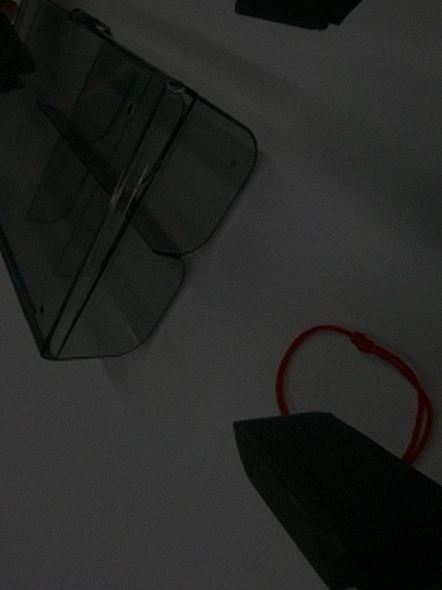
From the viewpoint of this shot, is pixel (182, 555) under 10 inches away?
Yep

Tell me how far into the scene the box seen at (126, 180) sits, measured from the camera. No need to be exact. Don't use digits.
Six inches

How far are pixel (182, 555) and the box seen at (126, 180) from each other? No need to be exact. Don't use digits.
Six inches

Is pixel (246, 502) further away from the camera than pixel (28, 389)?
Nope

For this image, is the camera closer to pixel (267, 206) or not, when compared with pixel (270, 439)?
Nope

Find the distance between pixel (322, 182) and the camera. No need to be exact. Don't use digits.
Six inches

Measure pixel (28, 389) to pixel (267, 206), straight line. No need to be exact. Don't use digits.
Nine inches

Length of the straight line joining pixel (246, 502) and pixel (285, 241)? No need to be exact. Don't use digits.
Four inches

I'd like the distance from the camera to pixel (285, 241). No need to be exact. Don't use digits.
Six inches

